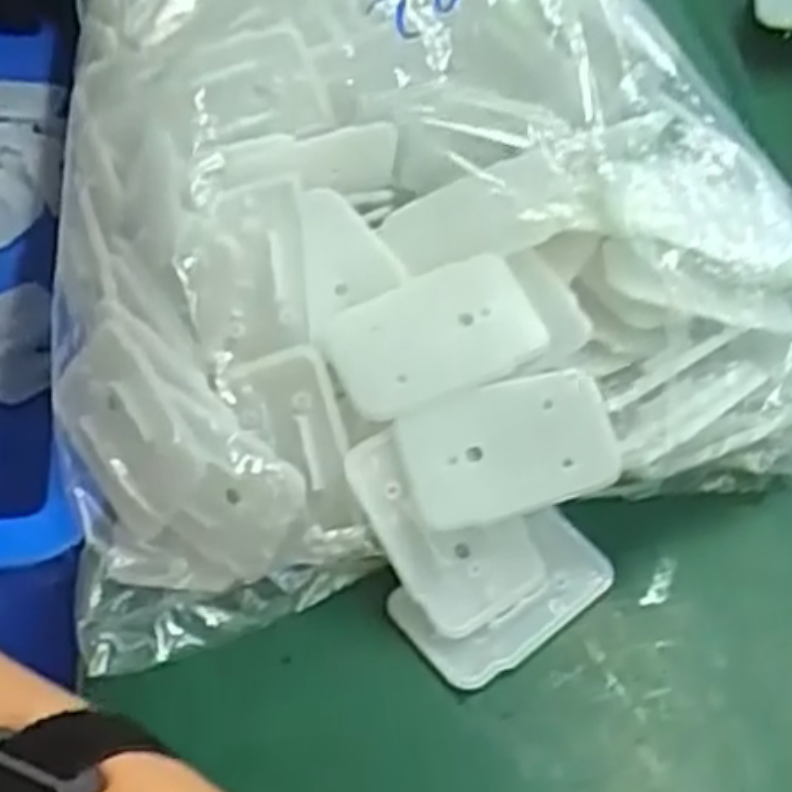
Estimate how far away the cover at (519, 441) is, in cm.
36.1
